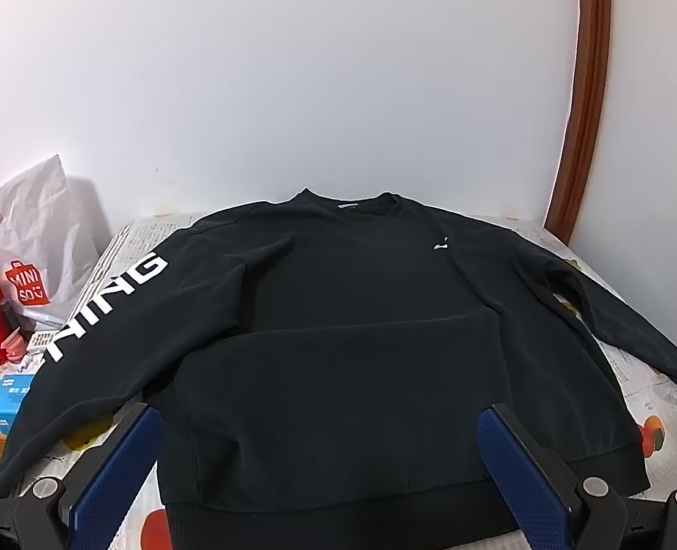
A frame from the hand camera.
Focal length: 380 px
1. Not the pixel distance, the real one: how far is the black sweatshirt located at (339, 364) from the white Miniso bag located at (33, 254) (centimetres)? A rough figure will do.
Looks like 56 cm.
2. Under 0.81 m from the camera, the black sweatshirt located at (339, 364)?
yep
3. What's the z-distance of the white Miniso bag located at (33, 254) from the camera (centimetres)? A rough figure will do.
It's 49 cm away.
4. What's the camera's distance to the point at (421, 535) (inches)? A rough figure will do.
That's 9 in.
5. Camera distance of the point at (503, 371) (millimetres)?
Depth: 366 mm.
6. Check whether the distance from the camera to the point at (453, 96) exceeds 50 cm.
yep
